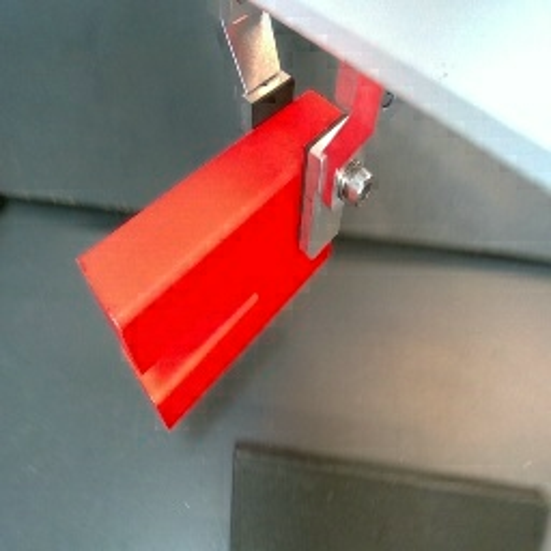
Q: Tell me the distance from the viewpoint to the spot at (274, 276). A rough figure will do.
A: 6 inches.
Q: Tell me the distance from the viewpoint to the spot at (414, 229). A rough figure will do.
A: 9 inches.
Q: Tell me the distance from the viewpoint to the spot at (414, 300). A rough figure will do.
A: 8 inches.
